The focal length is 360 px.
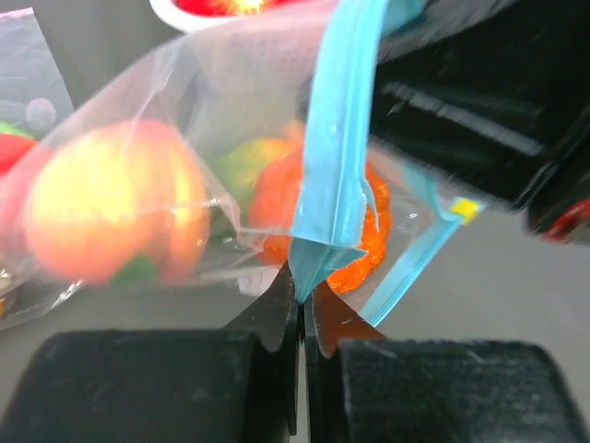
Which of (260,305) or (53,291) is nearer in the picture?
(260,305)

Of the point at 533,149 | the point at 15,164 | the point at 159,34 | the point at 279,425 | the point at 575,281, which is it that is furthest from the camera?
the point at 159,34

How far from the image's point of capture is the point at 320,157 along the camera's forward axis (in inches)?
3.04

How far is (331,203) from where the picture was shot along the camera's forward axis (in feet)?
0.252

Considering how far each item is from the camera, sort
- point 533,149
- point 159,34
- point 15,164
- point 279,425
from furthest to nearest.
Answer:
point 159,34 > point 15,164 > point 533,149 > point 279,425

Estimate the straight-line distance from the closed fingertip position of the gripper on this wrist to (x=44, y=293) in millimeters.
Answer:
193

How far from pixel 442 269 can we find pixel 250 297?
16.1cm

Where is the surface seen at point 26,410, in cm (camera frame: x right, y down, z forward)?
(-2.3, 1.6, 3.0)

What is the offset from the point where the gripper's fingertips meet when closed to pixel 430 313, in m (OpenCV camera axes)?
(0.104, 0.054, 0.137)

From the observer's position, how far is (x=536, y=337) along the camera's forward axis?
11.45 inches

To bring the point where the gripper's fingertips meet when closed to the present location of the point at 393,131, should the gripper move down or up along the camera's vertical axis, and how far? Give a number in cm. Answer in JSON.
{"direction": "up", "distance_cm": 4.8}

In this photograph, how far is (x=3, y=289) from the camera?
21.3cm

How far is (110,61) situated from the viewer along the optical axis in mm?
345

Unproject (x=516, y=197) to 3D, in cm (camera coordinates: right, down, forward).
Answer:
(6.2, -0.7, 10.2)

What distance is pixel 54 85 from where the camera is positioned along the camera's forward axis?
1.004ft

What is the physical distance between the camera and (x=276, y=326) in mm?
82

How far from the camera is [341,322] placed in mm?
86

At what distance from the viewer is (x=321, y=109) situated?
0.077 m

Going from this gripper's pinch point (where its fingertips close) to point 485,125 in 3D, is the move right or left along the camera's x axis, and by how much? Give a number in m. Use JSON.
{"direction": "right", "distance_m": 0.049}

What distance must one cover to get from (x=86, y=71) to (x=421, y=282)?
36.0 centimetres

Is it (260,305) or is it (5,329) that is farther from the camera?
(5,329)

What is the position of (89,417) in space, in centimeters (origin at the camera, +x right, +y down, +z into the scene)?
(-1.8, 1.6, 3.0)

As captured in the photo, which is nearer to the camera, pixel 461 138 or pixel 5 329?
pixel 461 138

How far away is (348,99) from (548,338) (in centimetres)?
31.5

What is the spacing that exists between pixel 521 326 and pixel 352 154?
29.4 centimetres

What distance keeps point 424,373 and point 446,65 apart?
0.086 meters

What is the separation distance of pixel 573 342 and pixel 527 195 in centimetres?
27.4
